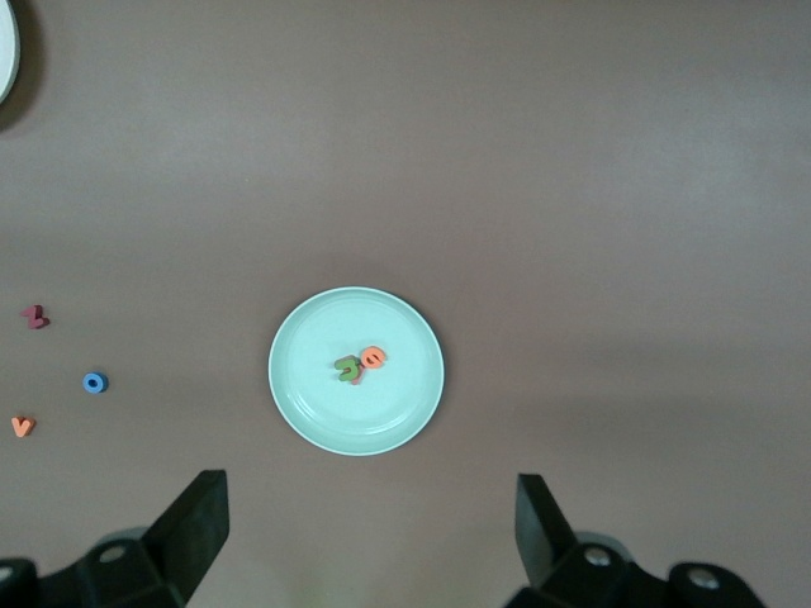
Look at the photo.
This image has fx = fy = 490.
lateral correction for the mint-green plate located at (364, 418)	left
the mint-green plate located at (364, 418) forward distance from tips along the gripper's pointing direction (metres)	0.412
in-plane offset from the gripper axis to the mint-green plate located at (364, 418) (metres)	left 0.038, then down 0.123
